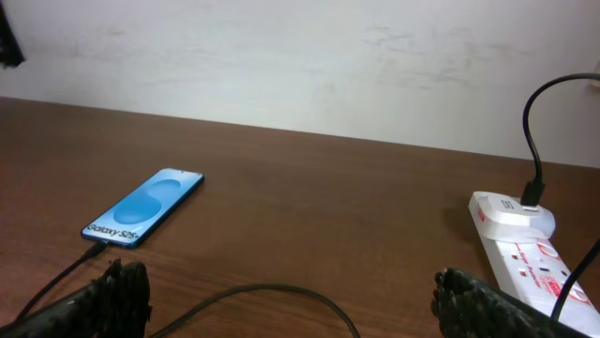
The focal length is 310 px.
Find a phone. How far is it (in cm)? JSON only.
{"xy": [126, 224], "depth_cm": 35.5}
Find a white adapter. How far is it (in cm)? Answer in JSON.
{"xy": [516, 226], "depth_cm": 31.4}
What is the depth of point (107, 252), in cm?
32.9
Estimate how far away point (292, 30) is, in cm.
55.4
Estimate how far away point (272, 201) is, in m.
0.422
